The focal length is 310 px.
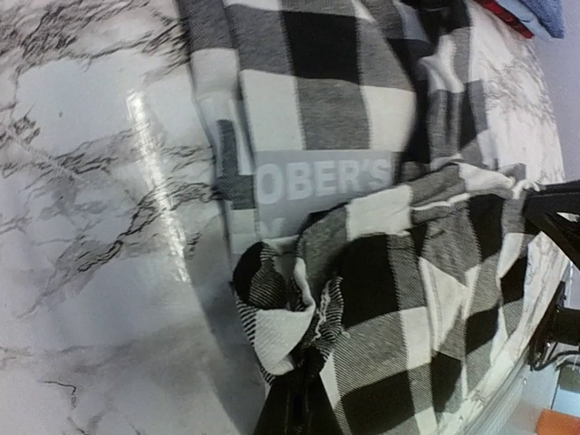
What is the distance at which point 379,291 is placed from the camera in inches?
5.20

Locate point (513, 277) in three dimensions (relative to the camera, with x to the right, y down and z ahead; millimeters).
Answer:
(178, 44, 204)

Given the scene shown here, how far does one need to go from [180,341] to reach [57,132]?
98 mm

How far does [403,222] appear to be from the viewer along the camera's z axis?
141 millimetres

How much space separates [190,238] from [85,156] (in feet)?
0.177

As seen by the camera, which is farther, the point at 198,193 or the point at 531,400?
the point at 531,400

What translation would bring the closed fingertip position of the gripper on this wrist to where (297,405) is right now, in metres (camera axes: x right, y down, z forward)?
(0.000, -0.002, -0.018)

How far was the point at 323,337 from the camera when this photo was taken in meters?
0.121

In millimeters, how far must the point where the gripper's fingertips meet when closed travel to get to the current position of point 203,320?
49

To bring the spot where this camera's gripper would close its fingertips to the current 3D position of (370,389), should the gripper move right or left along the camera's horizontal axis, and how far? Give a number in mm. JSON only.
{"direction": "right", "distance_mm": 37}

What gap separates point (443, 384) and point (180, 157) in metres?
0.187

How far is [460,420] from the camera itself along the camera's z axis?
0.772ft

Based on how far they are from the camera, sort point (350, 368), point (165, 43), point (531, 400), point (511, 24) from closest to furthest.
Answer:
point (165, 43), point (350, 368), point (511, 24), point (531, 400)

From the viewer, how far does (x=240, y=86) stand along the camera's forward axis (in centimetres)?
11.1

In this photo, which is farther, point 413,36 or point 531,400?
point 531,400

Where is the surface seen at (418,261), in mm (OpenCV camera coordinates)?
(59, 18, 138)

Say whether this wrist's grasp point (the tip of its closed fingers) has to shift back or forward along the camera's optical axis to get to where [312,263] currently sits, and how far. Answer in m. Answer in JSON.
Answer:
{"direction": "forward", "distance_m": 0.027}

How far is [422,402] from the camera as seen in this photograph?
0.148 metres

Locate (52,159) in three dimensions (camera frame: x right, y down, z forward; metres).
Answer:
(-0.092, -0.025, 0.089)

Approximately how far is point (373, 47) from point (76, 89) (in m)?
0.139

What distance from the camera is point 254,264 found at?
116mm

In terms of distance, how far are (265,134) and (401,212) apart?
7.3 cm

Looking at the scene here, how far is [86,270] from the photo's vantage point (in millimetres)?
97

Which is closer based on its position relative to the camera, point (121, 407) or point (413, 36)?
point (121, 407)

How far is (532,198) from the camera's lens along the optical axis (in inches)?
6.61

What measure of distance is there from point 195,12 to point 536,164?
421 mm

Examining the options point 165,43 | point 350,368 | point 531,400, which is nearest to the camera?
point 165,43
